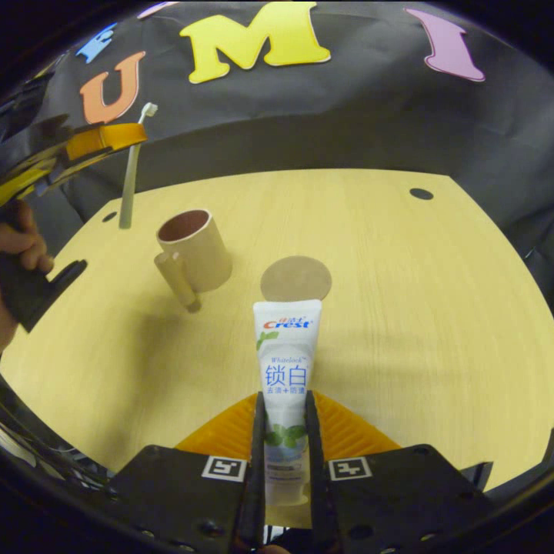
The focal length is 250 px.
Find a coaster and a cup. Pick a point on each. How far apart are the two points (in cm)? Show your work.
Coaster: at (298, 275), depth ≈ 34.3 cm
Cup: at (195, 258), depth ≈ 30.0 cm
Offset across the image ≈ 13.2 cm
Depth offset = 34.3 - 30.0 = 4.3 cm
Distance = √(offset across the image² + depth offset²) = √(13.2² + 4.3²) = 13.9 cm
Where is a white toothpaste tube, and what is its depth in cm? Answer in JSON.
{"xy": [291, 368], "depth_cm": 14.4}
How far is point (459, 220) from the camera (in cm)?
38.3
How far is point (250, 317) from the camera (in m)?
0.311
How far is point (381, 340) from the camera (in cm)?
26.6
